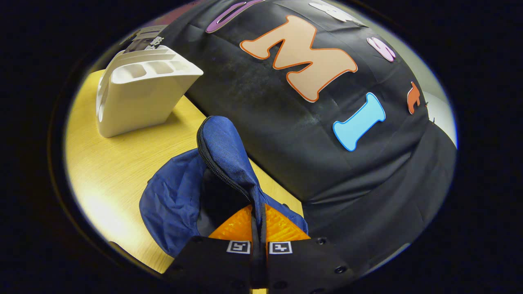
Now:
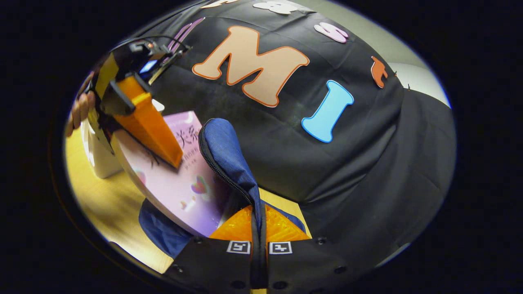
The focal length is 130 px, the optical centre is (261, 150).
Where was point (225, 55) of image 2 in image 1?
[278, 40]
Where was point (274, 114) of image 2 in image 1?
[309, 109]
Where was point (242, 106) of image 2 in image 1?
[280, 92]
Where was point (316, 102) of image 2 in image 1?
[352, 109]
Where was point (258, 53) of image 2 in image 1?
[312, 47]
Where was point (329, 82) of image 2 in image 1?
[369, 94]
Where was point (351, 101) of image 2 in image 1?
[382, 118]
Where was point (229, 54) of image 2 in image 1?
[283, 40]
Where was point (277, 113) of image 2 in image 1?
[313, 109]
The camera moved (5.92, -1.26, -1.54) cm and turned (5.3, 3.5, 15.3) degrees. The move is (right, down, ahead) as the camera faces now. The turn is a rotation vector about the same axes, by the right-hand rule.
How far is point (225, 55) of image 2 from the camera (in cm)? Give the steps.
In image 1: (278, 40)
Lens distortion: too large to triangulate
Depth ≈ 35.5 cm
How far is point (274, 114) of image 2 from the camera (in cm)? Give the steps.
In image 1: (309, 109)
Lens distortion: too large to triangulate
Depth ≈ 47.9 cm
